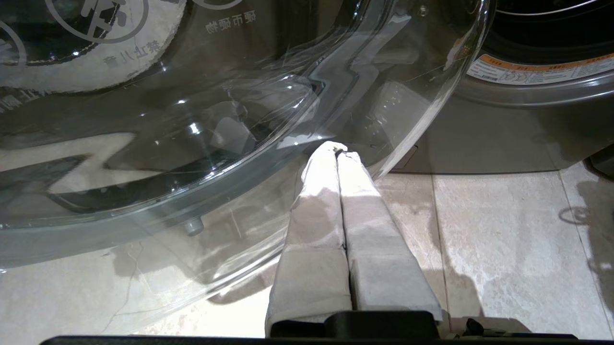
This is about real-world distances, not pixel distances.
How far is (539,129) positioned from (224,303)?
0.71m

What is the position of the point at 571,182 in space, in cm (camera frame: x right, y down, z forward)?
(67.0, 1.8, 78.2)

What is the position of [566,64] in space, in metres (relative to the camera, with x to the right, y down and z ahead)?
(0.406, -0.174, 0.484)

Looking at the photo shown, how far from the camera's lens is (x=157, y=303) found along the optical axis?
0.63m

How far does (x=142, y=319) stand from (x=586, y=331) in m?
0.91

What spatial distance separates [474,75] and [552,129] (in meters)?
0.23

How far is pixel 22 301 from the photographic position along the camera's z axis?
623 mm

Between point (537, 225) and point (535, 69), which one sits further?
point (537, 225)

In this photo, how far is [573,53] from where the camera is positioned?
467 mm

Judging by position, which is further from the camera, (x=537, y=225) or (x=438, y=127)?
(x=537, y=225)

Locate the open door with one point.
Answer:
[192, 120]

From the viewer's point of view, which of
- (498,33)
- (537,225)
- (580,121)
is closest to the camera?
(498,33)

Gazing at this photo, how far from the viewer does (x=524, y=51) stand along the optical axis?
46.3cm

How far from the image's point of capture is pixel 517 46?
45.6cm

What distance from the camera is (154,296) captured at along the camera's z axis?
63.6cm

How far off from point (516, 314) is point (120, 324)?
0.81 m

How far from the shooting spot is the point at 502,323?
0.64 metres

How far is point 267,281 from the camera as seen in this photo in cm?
66.4
